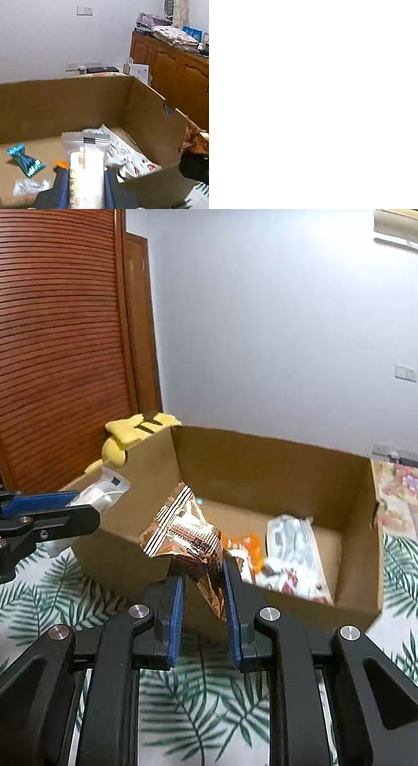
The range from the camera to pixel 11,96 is 32.1 cm.
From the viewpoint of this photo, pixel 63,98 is 36.5 cm away.
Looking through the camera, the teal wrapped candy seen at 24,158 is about 30.9 cm away.
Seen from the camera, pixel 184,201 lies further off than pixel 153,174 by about 10.6 cm.
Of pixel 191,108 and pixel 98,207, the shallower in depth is pixel 98,207.
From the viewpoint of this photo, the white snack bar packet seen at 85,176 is 11.0 cm away.
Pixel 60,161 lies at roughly 32.4 cm from the camera.
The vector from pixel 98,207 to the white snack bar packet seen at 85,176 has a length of 2.0 cm.
